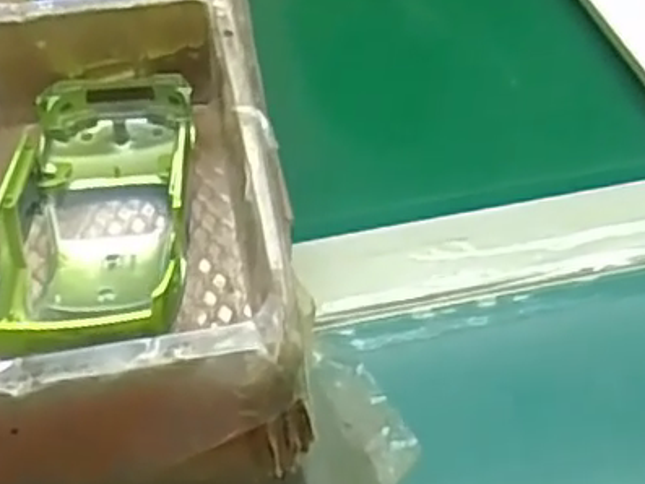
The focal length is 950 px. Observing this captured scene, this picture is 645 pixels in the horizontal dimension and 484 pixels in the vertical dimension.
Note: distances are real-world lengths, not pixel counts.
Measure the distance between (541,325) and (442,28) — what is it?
0.186 meters

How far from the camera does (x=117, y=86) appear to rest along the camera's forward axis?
333 millimetres

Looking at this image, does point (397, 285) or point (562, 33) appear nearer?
point (397, 285)

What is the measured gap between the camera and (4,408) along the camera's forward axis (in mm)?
213

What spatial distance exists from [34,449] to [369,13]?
12.73 inches

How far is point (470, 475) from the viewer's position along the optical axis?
0.314 m

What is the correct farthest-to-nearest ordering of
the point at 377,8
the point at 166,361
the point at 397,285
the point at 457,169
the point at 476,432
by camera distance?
1. the point at 377,8
2. the point at 457,169
3. the point at 397,285
4. the point at 476,432
5. the point at 166,361

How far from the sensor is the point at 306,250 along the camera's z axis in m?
0.371

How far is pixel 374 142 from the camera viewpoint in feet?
1.463

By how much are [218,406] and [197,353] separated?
15 mm

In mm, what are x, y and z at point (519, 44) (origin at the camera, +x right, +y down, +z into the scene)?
(94, -95, 463)

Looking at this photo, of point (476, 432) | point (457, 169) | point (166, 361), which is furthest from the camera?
point (457, 169)

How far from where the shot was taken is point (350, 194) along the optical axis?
435 millimetres

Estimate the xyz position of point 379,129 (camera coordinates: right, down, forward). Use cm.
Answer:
(2.7, -5.3, 45.1)

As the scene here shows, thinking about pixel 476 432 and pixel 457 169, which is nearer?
pixel 476 432

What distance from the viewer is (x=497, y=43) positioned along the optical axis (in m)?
0.467

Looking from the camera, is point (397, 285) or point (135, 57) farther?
point (397, 285)

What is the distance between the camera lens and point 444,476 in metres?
0.313

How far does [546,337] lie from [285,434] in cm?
13.9

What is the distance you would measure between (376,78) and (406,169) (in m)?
0.057

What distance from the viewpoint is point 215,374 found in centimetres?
22.1

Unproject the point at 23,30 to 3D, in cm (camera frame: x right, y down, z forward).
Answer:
(-10.1, -7.2, 31.6)

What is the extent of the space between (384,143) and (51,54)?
0.174 m
